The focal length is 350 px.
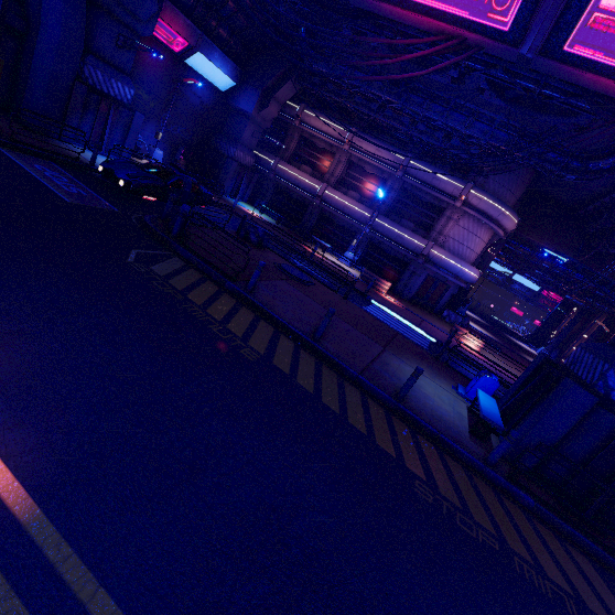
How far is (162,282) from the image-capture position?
30.0 ft

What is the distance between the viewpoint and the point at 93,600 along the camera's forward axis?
9.58 feet

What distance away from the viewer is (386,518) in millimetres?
5676

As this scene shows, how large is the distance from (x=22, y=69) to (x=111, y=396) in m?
19.2

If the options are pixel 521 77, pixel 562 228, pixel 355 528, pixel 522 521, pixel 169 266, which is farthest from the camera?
pixel 562 228

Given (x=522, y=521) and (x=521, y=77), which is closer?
(x=522, y=521)

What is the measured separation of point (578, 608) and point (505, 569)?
4.78 ft

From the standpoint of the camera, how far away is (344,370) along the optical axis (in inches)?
389

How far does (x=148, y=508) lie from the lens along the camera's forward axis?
12.6 ft

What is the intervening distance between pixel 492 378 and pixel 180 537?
38.9ft

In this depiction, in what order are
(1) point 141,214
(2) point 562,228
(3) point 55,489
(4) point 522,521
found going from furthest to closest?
(2) point 562,228, (1) point 141,214, (4) point 522,521, (3) point 55,489

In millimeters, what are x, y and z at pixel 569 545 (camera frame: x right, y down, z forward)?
(5787, 5273, 7930)

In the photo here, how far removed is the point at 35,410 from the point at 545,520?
10473 mm

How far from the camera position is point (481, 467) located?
28.8 ft

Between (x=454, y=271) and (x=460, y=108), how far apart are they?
37.3 feet

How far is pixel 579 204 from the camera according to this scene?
1137 inches

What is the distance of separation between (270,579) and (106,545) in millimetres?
1794

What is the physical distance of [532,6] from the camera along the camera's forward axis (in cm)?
762

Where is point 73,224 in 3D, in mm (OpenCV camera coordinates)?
(-6460, -2284, 9521)

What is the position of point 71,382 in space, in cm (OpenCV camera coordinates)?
(-332, 106, 480)

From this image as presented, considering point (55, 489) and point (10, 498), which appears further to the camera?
point (55, 489)

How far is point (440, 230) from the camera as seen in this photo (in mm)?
27221

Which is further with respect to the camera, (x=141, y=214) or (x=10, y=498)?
(x=141, y=214)
